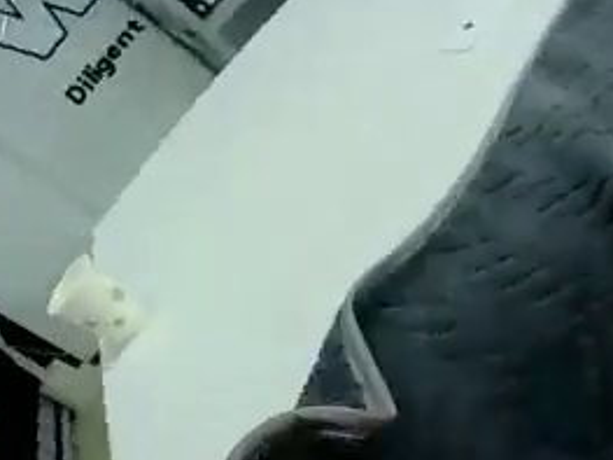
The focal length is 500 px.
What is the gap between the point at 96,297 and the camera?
44.8cm

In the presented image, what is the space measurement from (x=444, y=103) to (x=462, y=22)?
11.6cm

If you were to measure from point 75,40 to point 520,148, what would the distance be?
8.082ft

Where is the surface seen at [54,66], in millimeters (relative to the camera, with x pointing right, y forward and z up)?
(-1208, 2162, 872)

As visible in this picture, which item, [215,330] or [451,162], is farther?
[215,330]

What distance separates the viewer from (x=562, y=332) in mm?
181

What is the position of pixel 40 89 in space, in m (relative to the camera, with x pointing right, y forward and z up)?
(-1.280, 2.153, 0.753)

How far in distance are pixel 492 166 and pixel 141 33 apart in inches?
96.26

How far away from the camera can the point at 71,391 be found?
7.610ft

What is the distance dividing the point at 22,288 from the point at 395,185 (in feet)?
7.920

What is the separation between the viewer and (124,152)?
2432mm

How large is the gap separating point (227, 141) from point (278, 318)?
14.37 inches

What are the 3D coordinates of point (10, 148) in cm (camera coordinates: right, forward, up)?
(-142.3, 210.0, 45.5)

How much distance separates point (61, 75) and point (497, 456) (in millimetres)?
2549

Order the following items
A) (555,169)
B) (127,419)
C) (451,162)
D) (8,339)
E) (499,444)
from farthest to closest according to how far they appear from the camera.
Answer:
(8,339) → (127,419) → (451,162) → (555,169) → (499,444)

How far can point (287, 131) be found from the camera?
51.5cm

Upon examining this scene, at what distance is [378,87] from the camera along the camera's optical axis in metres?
0.435

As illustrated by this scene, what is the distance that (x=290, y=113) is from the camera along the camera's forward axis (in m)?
0.540

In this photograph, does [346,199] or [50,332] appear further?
[50,332]

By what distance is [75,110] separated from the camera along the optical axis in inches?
89.13

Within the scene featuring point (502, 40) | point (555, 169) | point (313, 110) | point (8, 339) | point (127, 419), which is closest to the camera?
point (555, 169)

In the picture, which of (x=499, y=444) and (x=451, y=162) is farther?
(x=451, y=162)

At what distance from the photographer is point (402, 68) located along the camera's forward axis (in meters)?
0.429
